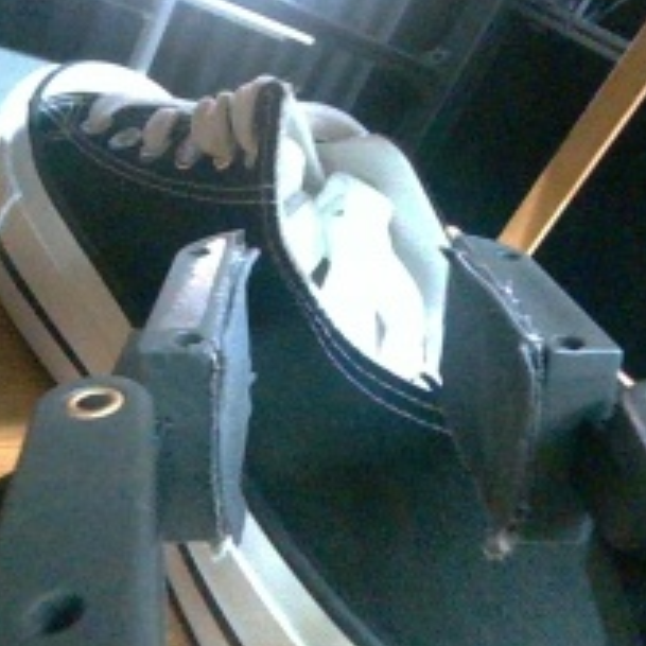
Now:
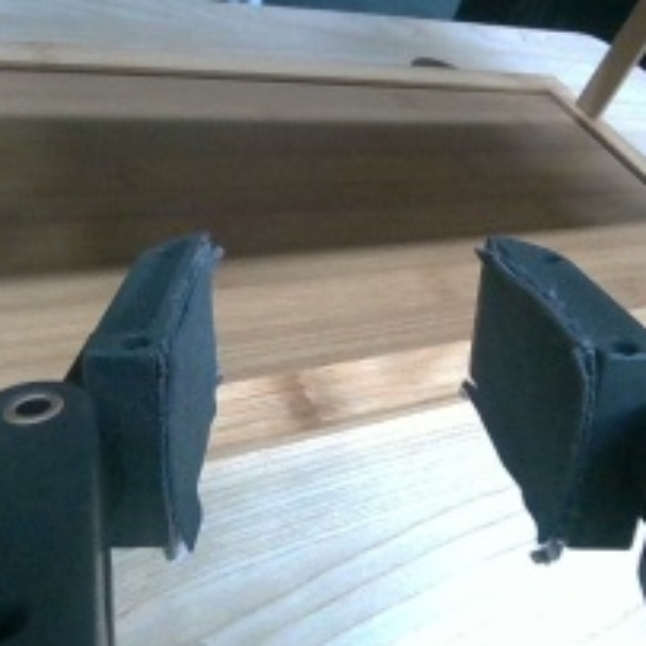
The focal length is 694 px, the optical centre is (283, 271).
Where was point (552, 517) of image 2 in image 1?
on the gripper
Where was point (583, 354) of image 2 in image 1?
on the gripper
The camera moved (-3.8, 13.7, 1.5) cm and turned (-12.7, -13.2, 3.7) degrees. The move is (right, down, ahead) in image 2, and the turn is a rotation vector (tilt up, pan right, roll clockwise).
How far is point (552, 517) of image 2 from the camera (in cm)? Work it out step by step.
Match in image 1: it moves with the camera, so can't triangulate
Depth by eye: about 8.3 cm
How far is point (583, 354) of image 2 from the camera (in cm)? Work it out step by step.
Match in image 1: it moves with the camera, so can't triangulate
Depth by eye: about 7.5 cm
